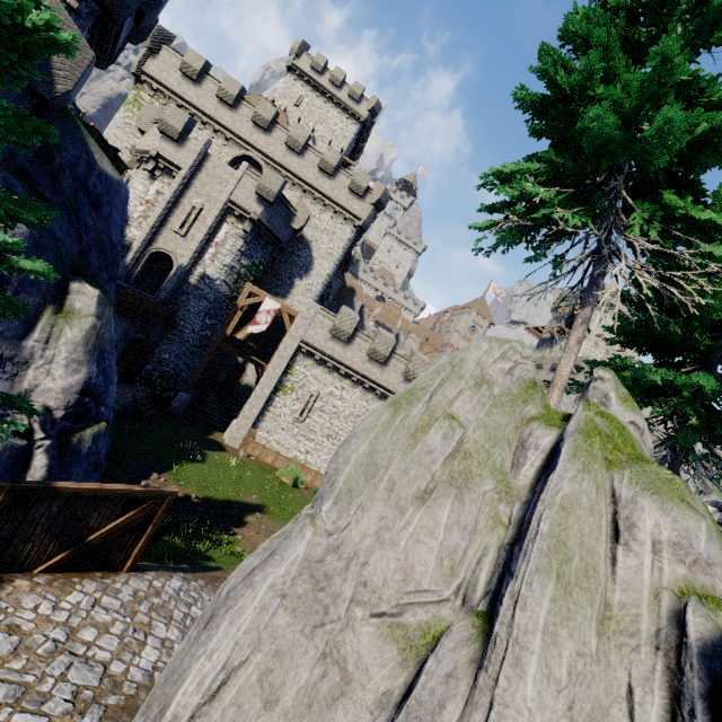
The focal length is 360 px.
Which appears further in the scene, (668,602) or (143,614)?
(143,614)

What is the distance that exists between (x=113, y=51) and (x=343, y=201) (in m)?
18.2

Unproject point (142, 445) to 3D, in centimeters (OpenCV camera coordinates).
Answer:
(-997, 384, 1648)

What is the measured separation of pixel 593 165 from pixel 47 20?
371 inches

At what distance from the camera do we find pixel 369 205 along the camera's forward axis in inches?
1228

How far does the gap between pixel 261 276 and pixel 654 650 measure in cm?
3007

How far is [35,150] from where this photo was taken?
9.87 metres

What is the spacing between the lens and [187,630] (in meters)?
7.06

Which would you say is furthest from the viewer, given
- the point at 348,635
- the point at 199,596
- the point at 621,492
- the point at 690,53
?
the point at 199,596

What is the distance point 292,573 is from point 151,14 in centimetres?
2024

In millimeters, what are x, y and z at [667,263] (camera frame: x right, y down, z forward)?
(5999, -1911, 7070)

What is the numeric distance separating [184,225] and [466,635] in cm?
2761

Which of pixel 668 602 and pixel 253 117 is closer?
pixel 668 602

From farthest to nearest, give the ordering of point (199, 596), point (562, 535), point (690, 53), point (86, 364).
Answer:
point (86, 364) > point (199, 596) > point (690, 53) > point (562, 535)

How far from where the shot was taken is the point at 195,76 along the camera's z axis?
2747cm

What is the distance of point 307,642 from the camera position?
10.3 ft

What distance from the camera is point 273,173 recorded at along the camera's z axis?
2473 cm

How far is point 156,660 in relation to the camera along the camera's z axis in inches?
228

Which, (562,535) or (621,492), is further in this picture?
(621,492)

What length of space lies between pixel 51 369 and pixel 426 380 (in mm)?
10529

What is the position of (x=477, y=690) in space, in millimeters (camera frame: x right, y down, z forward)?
(735, 2078, 2273)

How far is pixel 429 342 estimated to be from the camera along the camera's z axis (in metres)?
73.1

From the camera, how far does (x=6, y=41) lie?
16.3 feet
